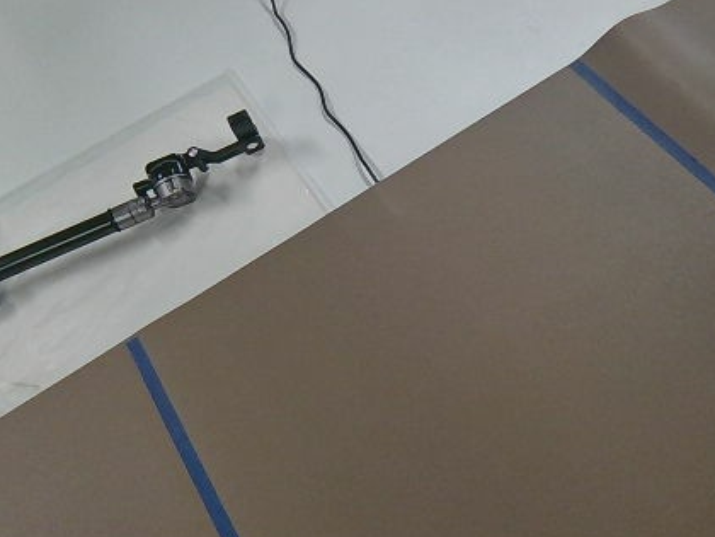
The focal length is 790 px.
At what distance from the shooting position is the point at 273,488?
1.643ft

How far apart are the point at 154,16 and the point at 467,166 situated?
1.643 ft

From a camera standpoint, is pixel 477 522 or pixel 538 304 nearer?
pixel 477 522

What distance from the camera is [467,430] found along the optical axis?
1.613 feet

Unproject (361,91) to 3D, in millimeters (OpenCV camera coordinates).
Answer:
(5, -178, 804)

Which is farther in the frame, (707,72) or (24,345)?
(24,345)

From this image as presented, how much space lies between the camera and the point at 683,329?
49.4 centimetres

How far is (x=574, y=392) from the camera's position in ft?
1.604

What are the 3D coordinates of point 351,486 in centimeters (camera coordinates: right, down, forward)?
(-0.4, 13.6, 49.0)

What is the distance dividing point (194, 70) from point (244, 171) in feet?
0.522

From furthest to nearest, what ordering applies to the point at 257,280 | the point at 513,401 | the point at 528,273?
1. the point at 257,280
2. the point at 528,273
3. the point at 513,401

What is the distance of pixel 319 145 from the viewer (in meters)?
0.778

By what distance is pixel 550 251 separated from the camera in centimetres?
54.5

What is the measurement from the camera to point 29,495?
1.759 ft

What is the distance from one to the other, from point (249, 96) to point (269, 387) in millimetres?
394

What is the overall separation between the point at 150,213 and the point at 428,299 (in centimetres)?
31.7

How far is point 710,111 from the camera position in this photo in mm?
574

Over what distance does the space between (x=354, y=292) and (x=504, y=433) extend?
148 mm

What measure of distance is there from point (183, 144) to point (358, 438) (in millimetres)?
427

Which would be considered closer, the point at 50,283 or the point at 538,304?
the point at 538,304

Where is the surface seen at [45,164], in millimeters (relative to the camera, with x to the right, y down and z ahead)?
(-321, -107, 841)

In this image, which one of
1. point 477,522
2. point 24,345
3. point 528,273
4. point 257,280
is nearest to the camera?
point 477,522

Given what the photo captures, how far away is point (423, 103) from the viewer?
78.0cm
